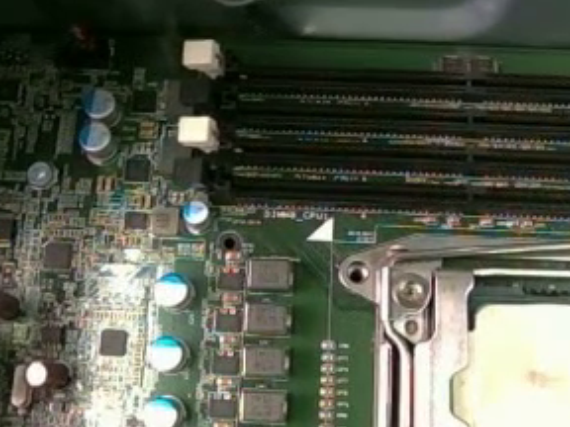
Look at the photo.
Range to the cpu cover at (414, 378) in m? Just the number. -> 0.183
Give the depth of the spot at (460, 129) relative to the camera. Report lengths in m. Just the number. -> 0.201
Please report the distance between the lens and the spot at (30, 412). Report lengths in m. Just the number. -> 0.189
